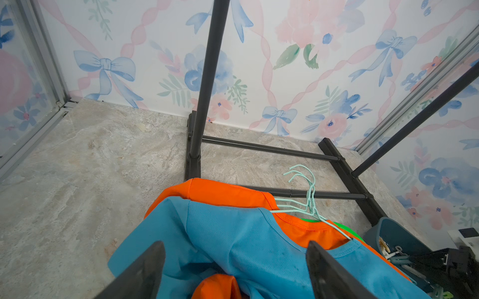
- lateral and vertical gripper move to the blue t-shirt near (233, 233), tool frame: left by 0.3 centimetres, then down by 9.7 centimetres
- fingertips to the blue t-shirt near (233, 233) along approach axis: 8.6 centimetres
